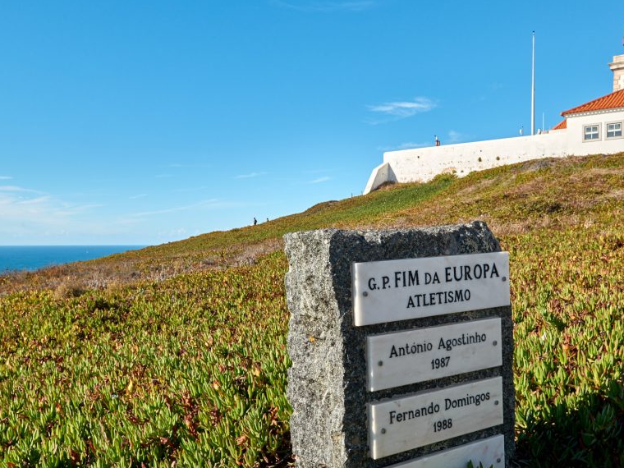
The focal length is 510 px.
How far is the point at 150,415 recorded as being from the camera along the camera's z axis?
4337mm

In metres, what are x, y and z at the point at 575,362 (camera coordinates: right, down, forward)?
(2.20, 1.08, 4.19)

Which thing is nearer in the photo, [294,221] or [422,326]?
[422,326]

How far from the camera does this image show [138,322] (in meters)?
9.58

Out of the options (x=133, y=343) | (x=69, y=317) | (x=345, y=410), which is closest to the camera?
(x=345, y=410)

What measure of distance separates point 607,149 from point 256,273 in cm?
3331

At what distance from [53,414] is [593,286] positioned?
7.17 m

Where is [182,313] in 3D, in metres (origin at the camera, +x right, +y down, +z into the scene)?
(-2.49, 1.53, 9.68)

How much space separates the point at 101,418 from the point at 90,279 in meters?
13.9

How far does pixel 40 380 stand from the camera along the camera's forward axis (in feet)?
22.0

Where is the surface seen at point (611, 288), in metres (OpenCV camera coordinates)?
(4.08, 0.75, 6.87)

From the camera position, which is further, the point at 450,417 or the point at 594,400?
the point at 594,400

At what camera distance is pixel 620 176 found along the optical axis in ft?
79.2

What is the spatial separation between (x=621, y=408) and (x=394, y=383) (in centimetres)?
179

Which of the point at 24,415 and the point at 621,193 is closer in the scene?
the point at 24,415

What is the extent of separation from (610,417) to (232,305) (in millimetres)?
7591

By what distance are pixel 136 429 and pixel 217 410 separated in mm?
658

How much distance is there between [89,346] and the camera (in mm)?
8297

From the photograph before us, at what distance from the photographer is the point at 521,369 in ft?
13.9

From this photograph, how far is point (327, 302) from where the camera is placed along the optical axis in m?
2.65

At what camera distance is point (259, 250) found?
67.2 ft

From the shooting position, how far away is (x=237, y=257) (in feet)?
64.9

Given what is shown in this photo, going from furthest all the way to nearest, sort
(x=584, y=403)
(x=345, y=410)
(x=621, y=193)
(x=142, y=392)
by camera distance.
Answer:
(x=621, y=193)
(x=142, y=392)
(x=584, y=403)
(x=345, y=410)
